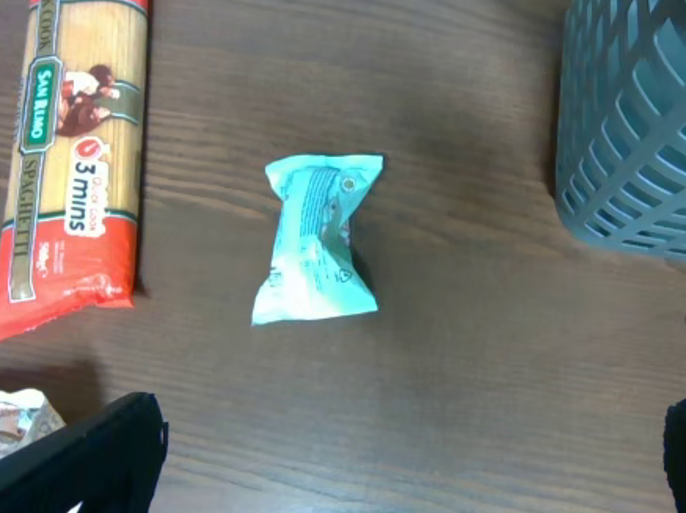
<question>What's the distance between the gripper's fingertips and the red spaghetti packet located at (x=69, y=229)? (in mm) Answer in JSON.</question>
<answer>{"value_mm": 329}</answer>
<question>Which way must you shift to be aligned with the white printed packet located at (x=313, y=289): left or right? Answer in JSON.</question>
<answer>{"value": "left"}</answer>
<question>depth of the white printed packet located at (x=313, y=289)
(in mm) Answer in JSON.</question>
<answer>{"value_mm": 324}</answer>
